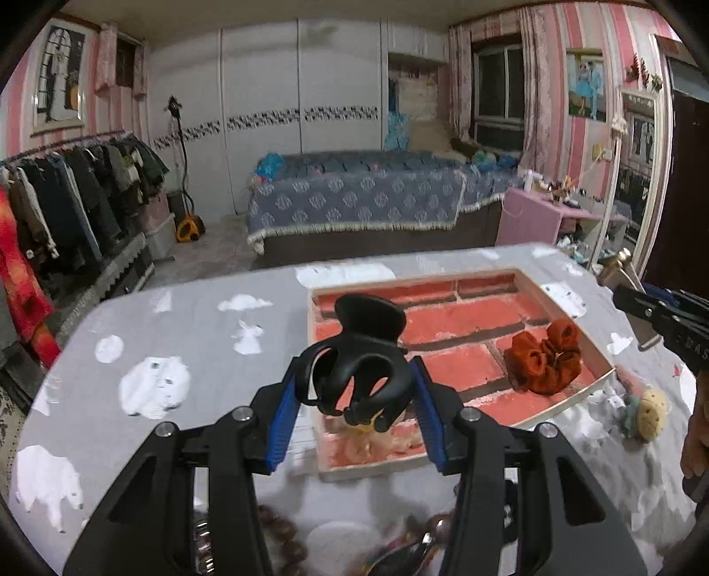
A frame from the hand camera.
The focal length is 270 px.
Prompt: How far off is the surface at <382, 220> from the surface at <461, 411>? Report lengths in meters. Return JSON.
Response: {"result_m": 1.51}

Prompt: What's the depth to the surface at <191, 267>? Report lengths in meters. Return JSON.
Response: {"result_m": 2.08}

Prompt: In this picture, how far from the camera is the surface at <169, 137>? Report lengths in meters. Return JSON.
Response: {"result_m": 2.34}

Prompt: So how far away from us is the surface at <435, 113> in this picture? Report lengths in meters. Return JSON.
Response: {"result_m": 3.06}

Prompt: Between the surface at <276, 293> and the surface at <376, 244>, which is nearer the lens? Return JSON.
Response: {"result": "surface at <276, 293>"}

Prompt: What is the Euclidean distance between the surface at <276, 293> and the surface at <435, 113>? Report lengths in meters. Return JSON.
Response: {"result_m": 3.81}

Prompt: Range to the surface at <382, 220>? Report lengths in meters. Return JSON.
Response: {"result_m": 1.51}

